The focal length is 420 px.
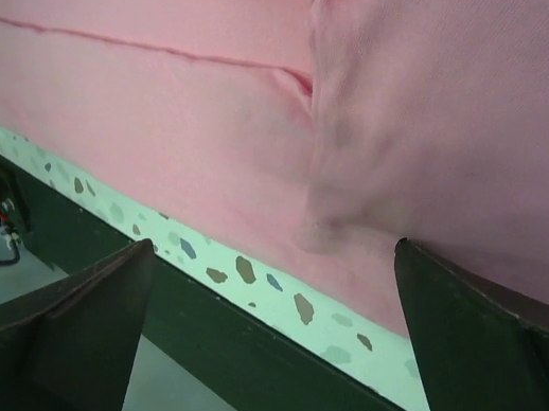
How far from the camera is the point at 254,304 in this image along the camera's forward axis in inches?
9.91

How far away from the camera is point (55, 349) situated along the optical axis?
0.083 metres

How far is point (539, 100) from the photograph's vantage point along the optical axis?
0.111m

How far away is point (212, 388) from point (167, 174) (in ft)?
0.649

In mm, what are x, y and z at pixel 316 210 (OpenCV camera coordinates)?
(18, 2, 183)

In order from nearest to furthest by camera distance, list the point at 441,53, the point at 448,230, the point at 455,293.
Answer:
the point at 455,293 < the point at 441,53 < the point at 448,230

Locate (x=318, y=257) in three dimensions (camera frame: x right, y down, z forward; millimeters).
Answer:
(21, 25, 197)

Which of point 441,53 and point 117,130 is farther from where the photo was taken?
point 117,130

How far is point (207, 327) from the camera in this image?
0.983 ft

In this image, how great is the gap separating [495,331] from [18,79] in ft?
1.158

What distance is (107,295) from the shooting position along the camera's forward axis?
0.352 ft

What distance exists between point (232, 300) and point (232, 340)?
0.037m

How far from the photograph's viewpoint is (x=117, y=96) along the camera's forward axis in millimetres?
237

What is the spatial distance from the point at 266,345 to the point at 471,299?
0.189m

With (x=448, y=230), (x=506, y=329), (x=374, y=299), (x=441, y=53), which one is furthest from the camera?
(x=374, y=299)

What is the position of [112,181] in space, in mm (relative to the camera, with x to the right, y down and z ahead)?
(-113, -17, 291)

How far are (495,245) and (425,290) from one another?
0.040 metres

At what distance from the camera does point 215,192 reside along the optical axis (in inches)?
8.75

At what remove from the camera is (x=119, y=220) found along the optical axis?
1.032 feet

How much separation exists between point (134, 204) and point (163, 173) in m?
0.059

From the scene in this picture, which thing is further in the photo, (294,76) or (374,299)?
(374,299)

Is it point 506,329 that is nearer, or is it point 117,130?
point 506,329

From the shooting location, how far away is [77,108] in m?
0.274
